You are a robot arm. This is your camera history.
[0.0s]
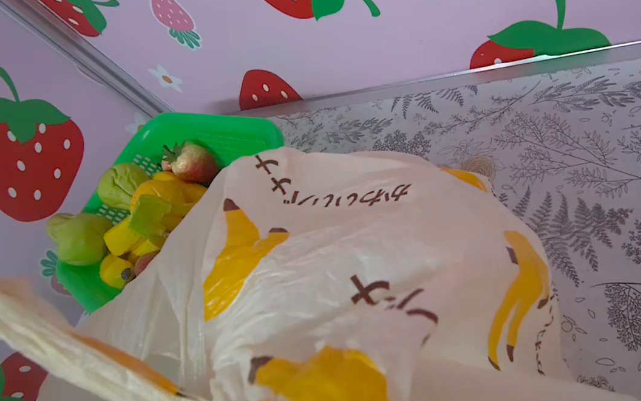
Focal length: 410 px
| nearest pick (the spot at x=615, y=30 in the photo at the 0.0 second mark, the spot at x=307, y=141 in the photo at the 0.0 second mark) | spot at x=615, y=30 in the photo at the 0.0 second mark |
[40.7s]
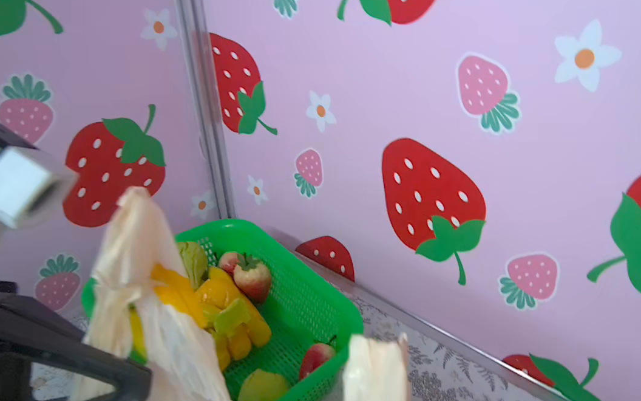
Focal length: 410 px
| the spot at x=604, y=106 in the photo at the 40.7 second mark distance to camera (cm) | 39.0 |
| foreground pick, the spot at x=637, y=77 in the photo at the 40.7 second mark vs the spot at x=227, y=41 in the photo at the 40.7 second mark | spot at x=637, y=77 in the photo at the 40.7 second mark |
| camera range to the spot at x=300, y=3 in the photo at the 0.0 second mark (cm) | 51.6 |
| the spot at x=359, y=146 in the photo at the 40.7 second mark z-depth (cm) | 64.7 |
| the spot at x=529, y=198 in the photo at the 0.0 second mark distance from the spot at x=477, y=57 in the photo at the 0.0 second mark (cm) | 20.0 |
